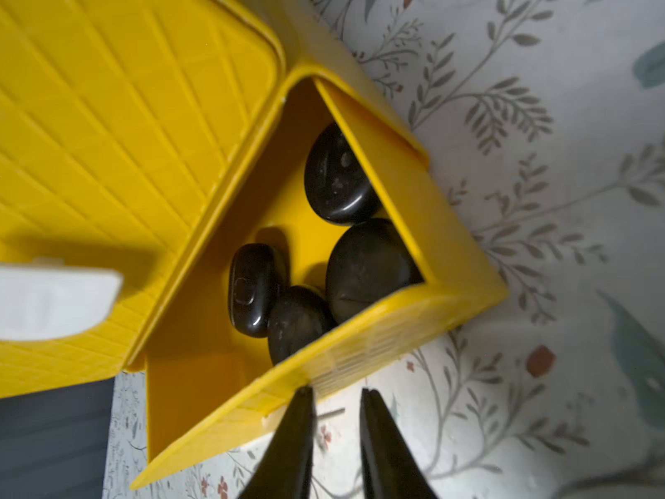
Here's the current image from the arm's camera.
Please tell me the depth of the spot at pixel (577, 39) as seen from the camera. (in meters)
That's 0.089 meters.

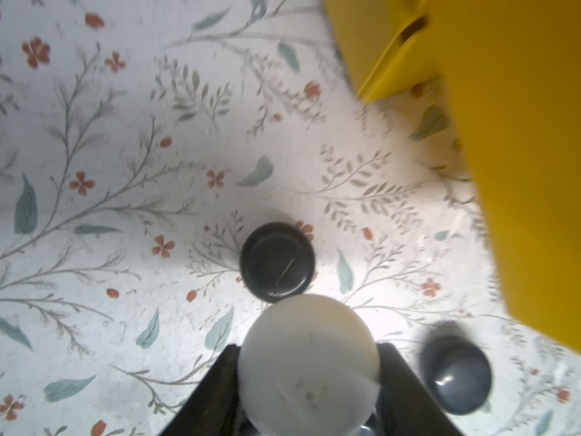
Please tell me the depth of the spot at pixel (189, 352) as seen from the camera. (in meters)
That's 0.169 meters.

